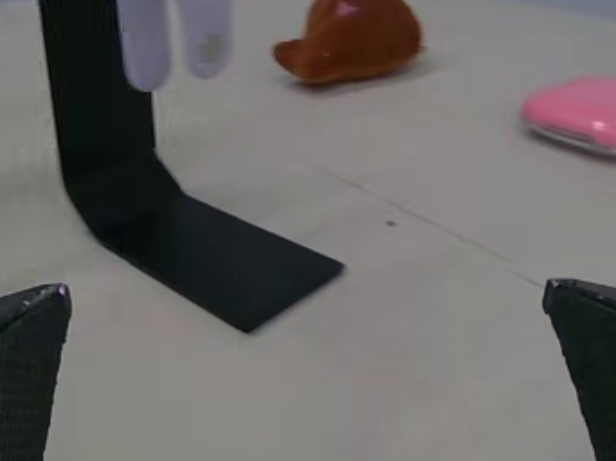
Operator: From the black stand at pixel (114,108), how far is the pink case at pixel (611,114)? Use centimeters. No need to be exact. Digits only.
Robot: 26
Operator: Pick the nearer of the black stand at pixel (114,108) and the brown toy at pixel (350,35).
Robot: black stand
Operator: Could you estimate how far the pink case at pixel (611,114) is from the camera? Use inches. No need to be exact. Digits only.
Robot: 15
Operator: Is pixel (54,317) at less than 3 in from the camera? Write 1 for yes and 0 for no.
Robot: 0
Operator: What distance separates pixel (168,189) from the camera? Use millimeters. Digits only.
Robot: 321
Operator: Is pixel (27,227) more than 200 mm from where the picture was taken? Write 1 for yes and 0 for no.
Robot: 1
